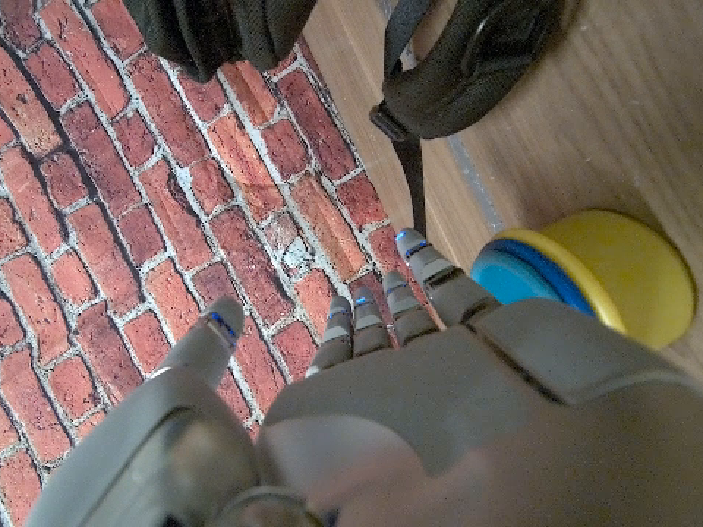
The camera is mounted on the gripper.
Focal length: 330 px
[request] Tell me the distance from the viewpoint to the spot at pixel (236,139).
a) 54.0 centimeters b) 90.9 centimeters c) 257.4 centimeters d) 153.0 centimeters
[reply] a
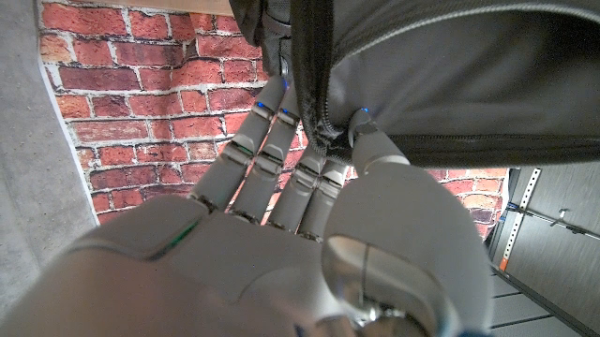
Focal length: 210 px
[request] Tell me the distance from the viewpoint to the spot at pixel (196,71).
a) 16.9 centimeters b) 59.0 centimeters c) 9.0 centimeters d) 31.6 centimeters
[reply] b
